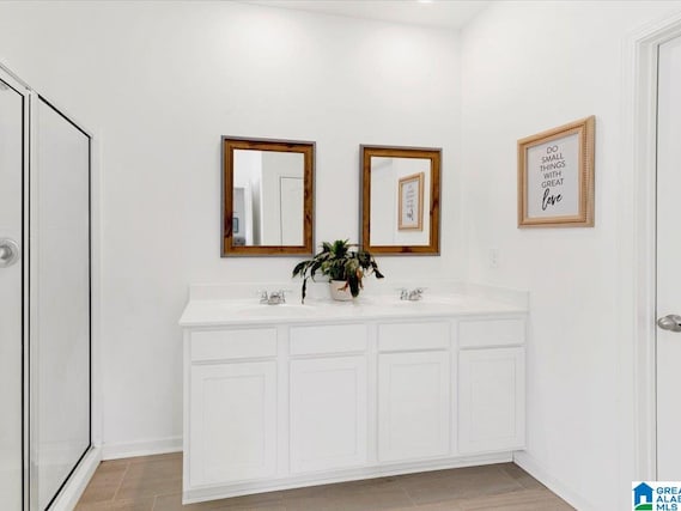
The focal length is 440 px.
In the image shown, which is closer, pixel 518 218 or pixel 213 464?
pixel 213 464

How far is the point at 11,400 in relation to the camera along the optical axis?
5.09 ft

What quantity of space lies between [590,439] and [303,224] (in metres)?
1.75

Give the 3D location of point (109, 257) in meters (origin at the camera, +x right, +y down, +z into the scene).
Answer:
(-1.26, 0.01, 2.36)

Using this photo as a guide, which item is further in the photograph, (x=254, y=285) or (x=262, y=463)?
(x=254, y=285)

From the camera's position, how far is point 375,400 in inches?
82.6

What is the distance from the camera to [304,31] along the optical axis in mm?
2609

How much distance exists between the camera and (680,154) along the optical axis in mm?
1590

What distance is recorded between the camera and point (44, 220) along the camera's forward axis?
1.75 meters

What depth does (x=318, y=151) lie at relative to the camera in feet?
8.60

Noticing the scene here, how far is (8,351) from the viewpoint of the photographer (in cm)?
155

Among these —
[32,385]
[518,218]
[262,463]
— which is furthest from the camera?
[518,218]

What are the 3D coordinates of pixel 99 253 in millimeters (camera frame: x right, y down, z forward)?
(-1296, -13, 2333)

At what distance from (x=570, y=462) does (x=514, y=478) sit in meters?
0.31

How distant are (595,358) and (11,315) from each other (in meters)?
2.30

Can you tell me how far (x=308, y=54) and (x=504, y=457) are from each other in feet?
8.24

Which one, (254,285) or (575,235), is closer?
(575,235)

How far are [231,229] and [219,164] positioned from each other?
373 millimetres

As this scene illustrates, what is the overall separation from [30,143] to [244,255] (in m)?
1.16

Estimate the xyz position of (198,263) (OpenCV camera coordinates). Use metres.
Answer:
(-0.81, 0.05, 2.47)

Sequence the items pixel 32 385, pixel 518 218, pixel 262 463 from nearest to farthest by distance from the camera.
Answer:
pixel 32 385, pixel 262 463, pixel 518 218

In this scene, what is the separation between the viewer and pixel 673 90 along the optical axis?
161cm

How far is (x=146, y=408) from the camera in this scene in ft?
7.94
